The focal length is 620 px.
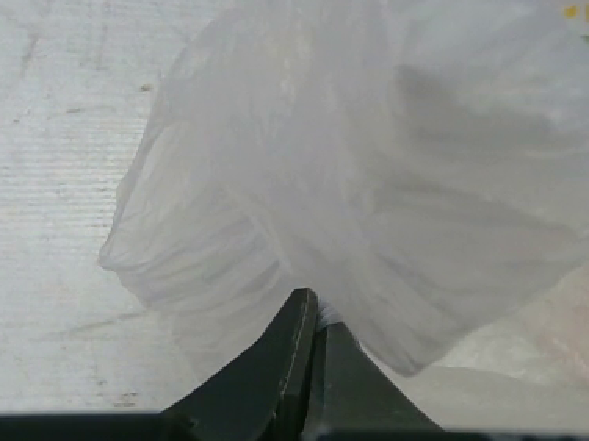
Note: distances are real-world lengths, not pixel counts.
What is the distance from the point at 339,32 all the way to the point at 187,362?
0.15 metres

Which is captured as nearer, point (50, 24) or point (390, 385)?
point (390, 385)

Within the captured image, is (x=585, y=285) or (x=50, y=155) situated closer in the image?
(x=50, y=155)

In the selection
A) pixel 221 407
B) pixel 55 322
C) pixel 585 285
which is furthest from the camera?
pixel 585 285

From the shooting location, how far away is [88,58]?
26.7cm

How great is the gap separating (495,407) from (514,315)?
0.145 feet

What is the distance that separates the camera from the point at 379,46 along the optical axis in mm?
264

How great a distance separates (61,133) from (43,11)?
0.170ft

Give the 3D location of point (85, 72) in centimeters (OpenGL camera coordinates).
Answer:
(-8.7, 6.2, -26.6)

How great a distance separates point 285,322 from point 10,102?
19.4 centimetres

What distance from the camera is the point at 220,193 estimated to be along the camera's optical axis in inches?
10.00

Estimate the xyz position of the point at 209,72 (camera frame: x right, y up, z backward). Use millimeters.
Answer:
(-35, 62, -264)

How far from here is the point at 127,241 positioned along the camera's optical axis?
259mm

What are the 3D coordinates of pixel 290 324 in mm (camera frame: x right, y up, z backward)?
(-1, -20, -118)

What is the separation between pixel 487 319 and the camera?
27.8 cm

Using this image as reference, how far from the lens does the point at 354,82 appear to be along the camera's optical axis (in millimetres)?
260

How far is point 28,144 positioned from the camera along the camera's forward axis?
26.1 centimetres

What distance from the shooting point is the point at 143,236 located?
25.8cm

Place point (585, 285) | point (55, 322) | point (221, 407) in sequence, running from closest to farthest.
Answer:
1. point (221, 407)
2. point (55, 322)
3. point (585, 285)

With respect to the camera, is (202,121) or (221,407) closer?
(221,407)

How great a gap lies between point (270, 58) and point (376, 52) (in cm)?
4.5

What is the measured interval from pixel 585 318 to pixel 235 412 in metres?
0.26

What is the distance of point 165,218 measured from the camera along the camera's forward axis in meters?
0.26
